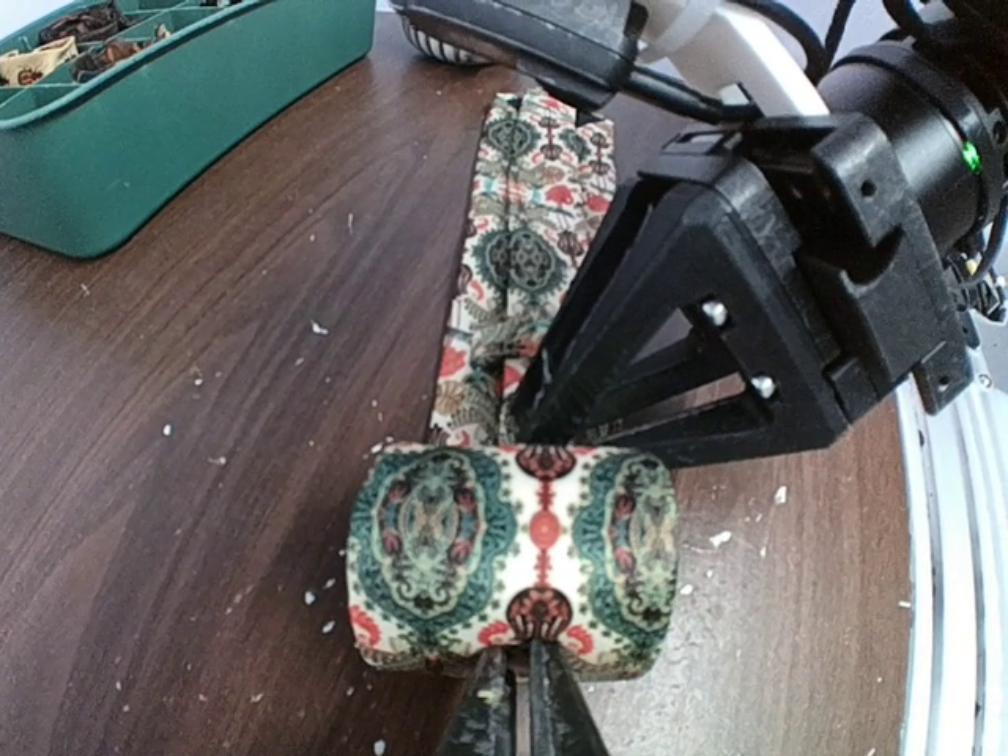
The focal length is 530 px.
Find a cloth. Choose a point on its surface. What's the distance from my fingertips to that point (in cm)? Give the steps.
Where the fingertips would meet: pixel (523, 663), depth ~ 9.3 cm
Cloth: pixel (501, 544), depth ~ 9.1 cm
Forward = object depth - fingertip depth = 9.1 - 9.3 = -0.2 cm
Right of the fingertips ~ -0.4 cm
Down from the fingertips ~ -2.6 cm
Distance = sqrt(forward**2 + right**2 + down**2) = sqrt((-0.2)**2 + (-0.4)**2 + (-2.6)**2) = 2.6 cm
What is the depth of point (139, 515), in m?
0.135
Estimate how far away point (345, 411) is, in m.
0.168
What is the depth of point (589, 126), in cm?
29.2
